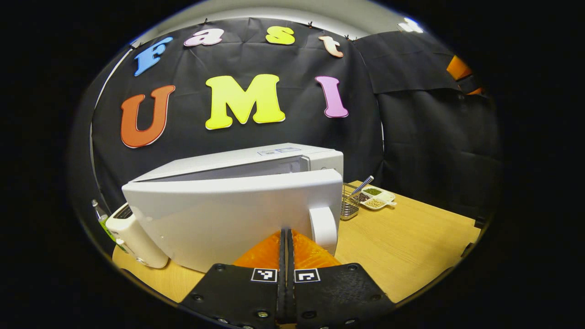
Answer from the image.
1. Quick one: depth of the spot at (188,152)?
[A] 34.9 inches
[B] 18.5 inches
B
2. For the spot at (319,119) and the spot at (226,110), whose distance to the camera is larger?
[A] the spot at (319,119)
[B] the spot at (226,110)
A
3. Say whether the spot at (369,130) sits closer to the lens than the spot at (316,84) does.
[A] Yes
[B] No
B
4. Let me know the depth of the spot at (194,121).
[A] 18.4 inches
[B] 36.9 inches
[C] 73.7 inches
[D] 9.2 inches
A
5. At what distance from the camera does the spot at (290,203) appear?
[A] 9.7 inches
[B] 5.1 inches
B
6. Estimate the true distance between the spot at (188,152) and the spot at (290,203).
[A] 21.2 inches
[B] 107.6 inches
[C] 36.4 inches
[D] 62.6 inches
A
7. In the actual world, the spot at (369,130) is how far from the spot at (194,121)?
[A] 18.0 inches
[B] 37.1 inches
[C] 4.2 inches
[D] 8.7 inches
B
